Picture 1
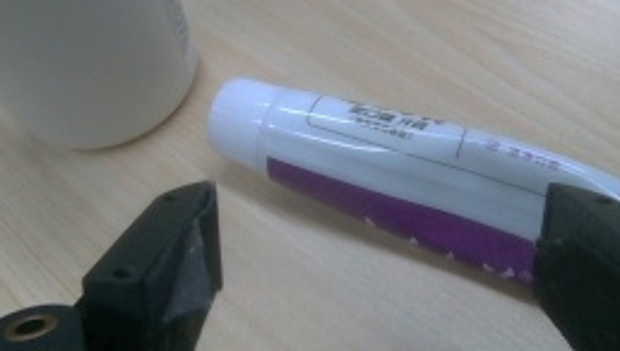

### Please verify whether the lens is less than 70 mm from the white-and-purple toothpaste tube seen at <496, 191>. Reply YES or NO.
NO

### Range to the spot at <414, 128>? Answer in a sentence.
It's roughly 146 mm from the lens.

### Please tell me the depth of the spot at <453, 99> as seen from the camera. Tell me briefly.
Looks like 188 mm.

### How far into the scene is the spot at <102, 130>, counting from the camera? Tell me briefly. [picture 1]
Roughly 180 mm from the viewpoint.

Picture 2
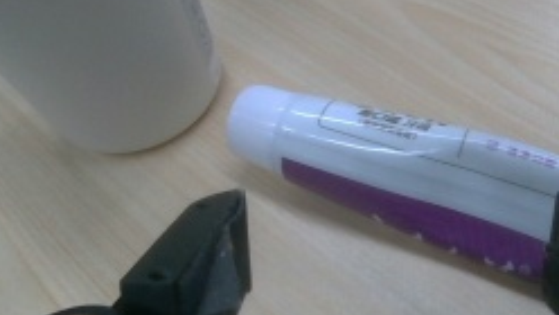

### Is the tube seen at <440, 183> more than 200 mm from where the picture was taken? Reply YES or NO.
NO

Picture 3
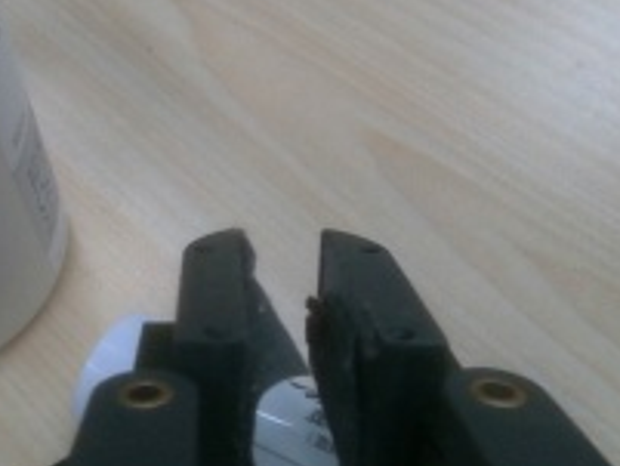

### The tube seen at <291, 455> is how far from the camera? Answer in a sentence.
I'd say 117 mm.

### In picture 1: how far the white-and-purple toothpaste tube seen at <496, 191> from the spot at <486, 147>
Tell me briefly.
Best guess: 12 mm.

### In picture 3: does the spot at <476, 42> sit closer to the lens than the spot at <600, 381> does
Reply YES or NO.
NO

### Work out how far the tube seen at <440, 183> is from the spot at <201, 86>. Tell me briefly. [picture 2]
Straight line: 99 mm.

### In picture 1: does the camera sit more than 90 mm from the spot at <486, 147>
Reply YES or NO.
YES

